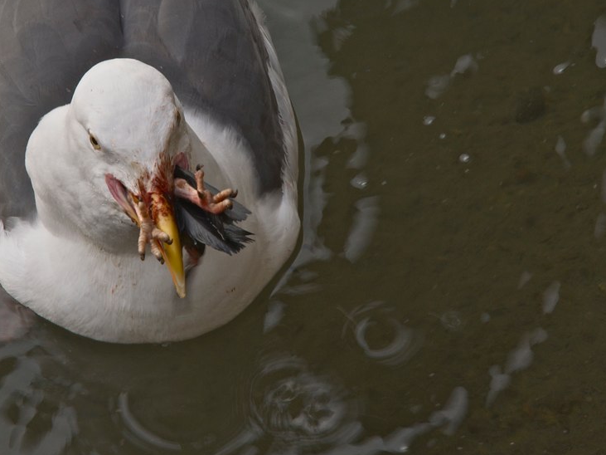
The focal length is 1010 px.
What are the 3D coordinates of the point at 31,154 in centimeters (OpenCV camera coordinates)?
(-92, -24, 340)

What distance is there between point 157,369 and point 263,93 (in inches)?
45.9

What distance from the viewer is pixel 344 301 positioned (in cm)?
406

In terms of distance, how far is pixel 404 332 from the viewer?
12.9 feet

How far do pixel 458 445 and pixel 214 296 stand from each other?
1026 millimetres

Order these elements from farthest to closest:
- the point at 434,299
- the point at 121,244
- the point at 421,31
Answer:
the point at 421,31 → the point at 434,299 → the point at 121,244

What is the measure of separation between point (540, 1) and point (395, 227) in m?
1.47

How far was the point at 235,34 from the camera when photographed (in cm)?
397

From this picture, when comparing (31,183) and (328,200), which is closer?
(31,183)

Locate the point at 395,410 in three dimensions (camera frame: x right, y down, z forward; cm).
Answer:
(34, 67, 374)

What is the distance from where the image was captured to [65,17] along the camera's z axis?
3.78m

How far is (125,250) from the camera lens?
3449mm

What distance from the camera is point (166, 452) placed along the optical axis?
3.76 meters

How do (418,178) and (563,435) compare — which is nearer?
(563,435)

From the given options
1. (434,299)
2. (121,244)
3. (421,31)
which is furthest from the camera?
(421,31)

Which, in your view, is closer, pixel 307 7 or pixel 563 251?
pixel 563 251

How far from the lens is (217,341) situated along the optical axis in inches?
159

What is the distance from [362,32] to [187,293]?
1.80 metres

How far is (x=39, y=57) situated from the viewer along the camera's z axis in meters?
3.75

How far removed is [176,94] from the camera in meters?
3.70

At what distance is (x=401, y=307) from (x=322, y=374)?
0.42 meters

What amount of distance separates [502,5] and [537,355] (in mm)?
1862

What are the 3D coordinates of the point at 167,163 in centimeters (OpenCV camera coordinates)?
(-39, -18, 290)
